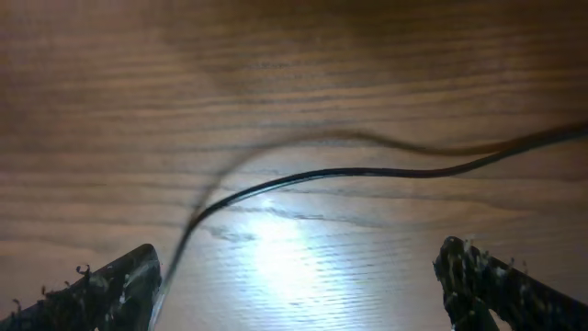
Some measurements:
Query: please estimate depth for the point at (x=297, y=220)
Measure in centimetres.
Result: 19.1 centimetres.
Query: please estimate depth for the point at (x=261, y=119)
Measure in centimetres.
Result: 17.4 centimetres.
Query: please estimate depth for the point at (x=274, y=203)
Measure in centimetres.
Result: 18.8 centimetres.
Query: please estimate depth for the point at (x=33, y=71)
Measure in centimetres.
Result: 16.8 centimetres.
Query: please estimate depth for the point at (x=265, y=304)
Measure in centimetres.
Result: 20.9 centimetres.
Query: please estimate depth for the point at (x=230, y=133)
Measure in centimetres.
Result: 17.7 centimetres.
